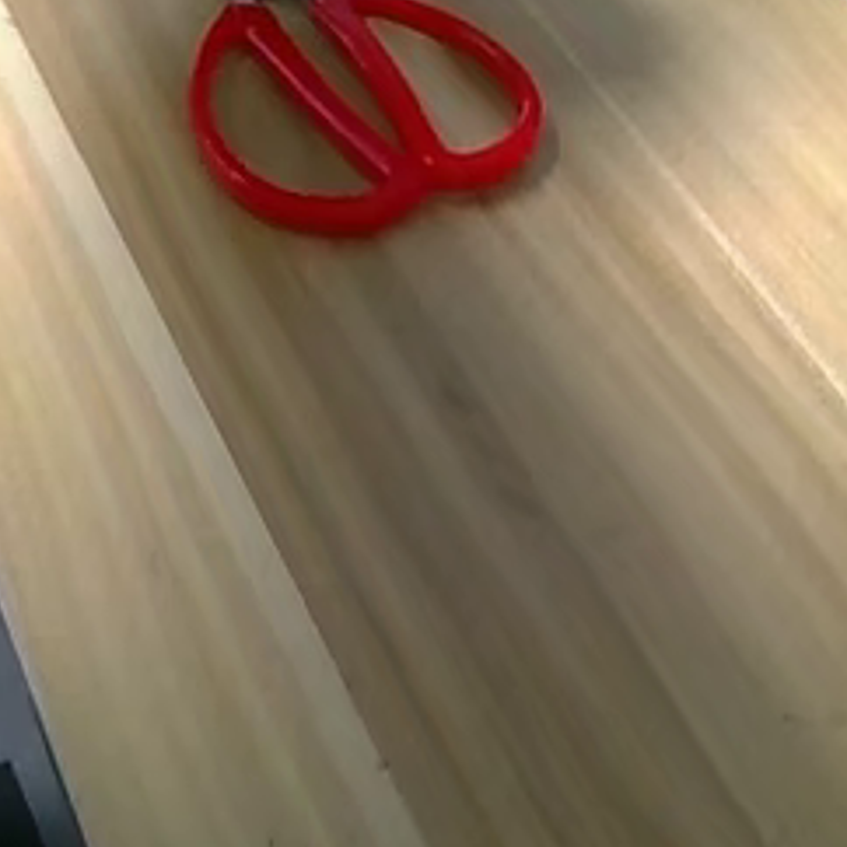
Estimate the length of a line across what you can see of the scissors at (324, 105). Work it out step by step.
True size ≈ 8.8 cm
Opposite edges: (192, 70), (530, 160)
Size in pixels = √((530 − 192)² + (160 − 70)²) = 350 px
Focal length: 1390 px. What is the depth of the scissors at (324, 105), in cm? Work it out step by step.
Distance = focal length × true size ÷ size in pixels = 1390 × 8.8 ÷ 350 = 34.9 cm
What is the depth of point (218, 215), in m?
0.326
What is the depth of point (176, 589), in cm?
26.4
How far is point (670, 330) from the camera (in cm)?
31.7
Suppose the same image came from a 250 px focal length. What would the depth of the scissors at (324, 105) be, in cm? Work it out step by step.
Distance = focal length × true size ÷ size in pixels = 250 × 8.8 ÷ 350 = 6.3 cm
